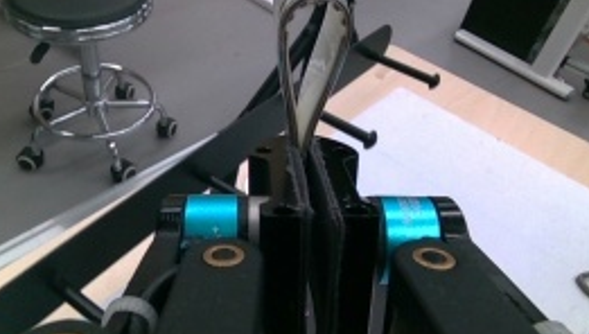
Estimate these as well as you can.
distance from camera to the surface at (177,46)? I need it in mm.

Estimated at 1755 millimetres.

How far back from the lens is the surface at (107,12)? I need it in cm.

About 97.6 centimetres from the camera.

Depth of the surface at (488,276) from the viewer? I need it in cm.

It's about 7.2 centimetres away.

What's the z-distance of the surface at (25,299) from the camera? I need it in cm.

It's 13.8 centimetres away.

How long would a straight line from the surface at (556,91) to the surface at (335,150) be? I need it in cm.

~207.4 centimetres

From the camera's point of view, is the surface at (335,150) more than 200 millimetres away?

no

